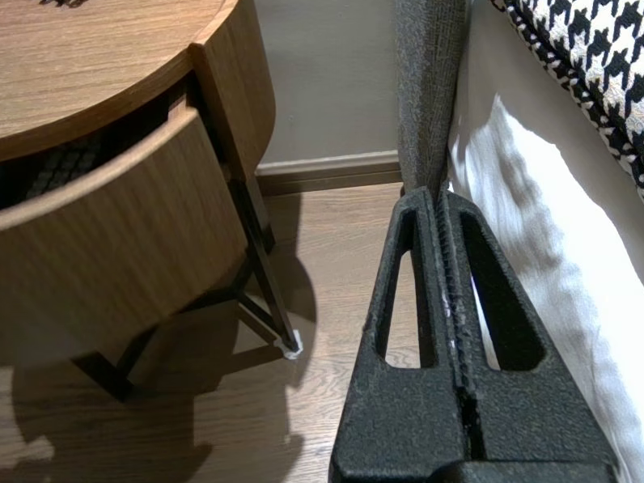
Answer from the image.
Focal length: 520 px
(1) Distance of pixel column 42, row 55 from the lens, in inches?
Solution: Roughly 16.4 in.
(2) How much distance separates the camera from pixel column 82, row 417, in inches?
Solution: Approximately 34.1 in.
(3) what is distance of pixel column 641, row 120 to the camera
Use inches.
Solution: 8.4 in from the camera.
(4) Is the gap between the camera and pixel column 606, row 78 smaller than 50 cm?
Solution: Yes.
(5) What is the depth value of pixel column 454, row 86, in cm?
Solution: It's 51.2 cm away.
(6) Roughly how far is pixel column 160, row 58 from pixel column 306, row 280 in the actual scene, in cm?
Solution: Close to 60.6 cm.
